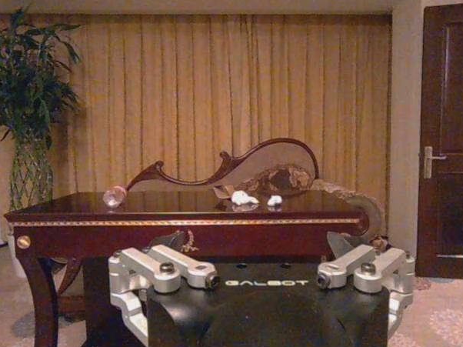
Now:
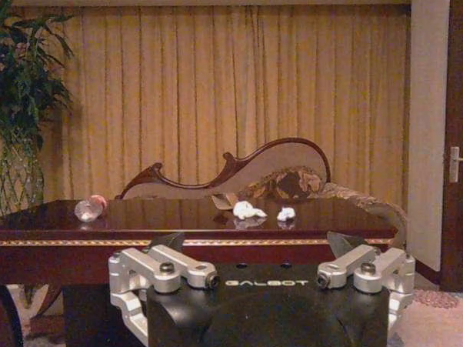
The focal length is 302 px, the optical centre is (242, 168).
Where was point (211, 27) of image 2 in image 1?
[208, 34]
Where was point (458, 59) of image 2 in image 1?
[431, 68]
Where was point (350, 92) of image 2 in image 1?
[337, 96]
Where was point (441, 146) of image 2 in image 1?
[416, 146]
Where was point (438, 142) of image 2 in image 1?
[415, 142]
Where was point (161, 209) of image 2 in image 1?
[171, 198]
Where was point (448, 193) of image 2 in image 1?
[423, 188]
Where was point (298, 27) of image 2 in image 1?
[290, 35]
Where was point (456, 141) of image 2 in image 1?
[429, 141]
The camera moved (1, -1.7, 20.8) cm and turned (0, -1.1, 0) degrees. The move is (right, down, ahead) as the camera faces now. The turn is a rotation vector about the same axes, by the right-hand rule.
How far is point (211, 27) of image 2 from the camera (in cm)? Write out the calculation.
Match in image 1: (208, 34)
Lens distortion: small
Corrected for the turn = (208, 34) rotated by (0, 1.1, 0) degrees = (214, 34)
Disparity in y = 34 - 27 = 7 px, too small to triangulate
Depth by eye ≈ 284.4 cm
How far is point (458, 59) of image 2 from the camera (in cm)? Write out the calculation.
Match in image 1: (431, 68)
Lens distortion: small
Corrected for the turn = (431, 68) rotated by (0, 1.1, 0) degrees = (439, 67)
Disparity in x = 439 - 458 = -19 px
Pixels from centre = 439 - 242 = 197 px
Depth = (focal length · move right - pixels from centre · move ahead) / disparity = (302 · 1 - 197 · 20.8) / (-19) = (302 - 4097.6) / (-19) = -3795.6 / (-19) = 199.8 cm
